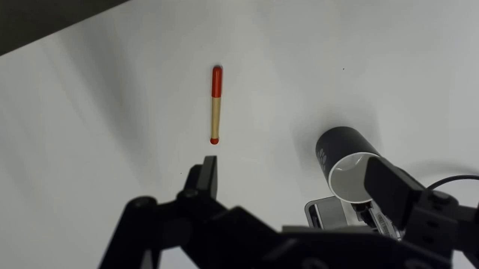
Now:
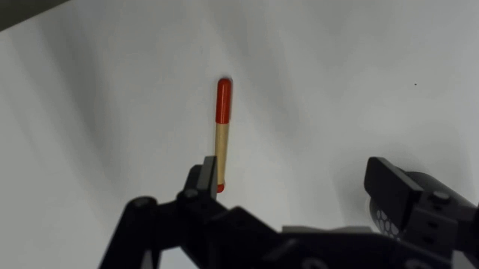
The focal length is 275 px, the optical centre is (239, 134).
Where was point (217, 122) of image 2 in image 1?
[213, 96]
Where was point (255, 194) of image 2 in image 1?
[239, 145]
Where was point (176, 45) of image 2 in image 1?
[182, 43]
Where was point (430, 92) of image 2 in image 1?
[352, 74]
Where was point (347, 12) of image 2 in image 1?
[297, 22]
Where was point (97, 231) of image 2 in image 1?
[128, 174]
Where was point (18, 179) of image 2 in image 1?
[68, 139]
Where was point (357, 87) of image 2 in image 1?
[305, 71]
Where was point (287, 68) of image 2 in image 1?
[259, 59]
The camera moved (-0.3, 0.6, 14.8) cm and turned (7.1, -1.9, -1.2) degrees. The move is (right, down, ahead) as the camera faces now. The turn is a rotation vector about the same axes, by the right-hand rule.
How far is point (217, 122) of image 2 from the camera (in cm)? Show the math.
Same point in image 1: (213, 96)
Lens distortion: small
Corrected for the turn = (213, 96) rotated by (-7.1, 1.9, 1.2) degrees = (223, 130)
Shift in y = 130 - 122 = 8 px, too small to triangulate
Depth ≈ 29.8 cm
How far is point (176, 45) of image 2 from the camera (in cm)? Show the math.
Same point in image 1: (182, 43)
Lens distortion: small
Corrected for the turn = (182, 43) rotated by (-7.1, 1.9, 1.2) degrees = (195, 79)
Shift in y = 79 - 45 = 34 px
Pixels from centre = 79 - 134 = -55 px
Depth = (focal length · move down - pixels from centre · move ahead) / shift = (275 · 0.6 - (-55) · 14.8) / 34 = (165 - (-814)) / 34 = 979 / 34 = 28.8 cm
